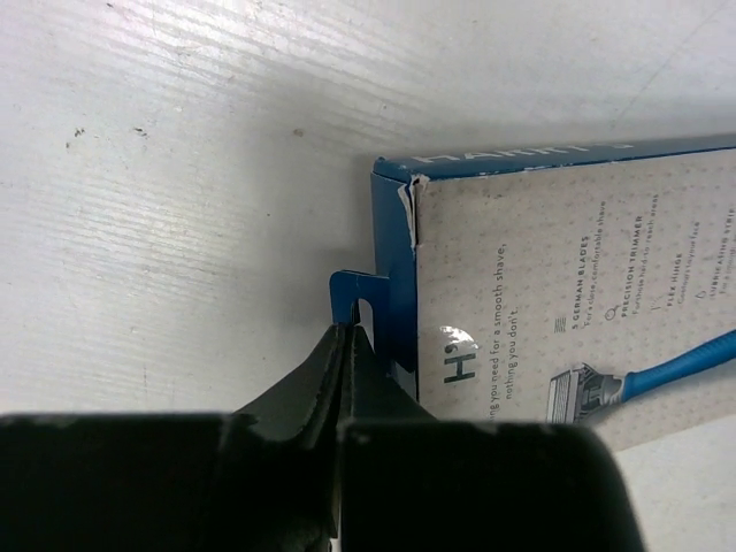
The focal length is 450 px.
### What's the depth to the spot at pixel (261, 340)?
Approximately 18.3 centimeters.

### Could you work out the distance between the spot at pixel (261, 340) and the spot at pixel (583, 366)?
The distance is about 12.0 centimeters.

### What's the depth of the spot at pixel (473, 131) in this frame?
It's about 16.7 centimeters away.

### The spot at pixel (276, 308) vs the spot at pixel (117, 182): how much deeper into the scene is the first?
The gap is 2.5 centimeters.

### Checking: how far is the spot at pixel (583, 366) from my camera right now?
15.4 centimeters or so.

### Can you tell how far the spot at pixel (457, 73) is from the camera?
15.9 centimeters from the camera.

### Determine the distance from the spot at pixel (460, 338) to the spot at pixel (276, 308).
About 7.8 centimeters.

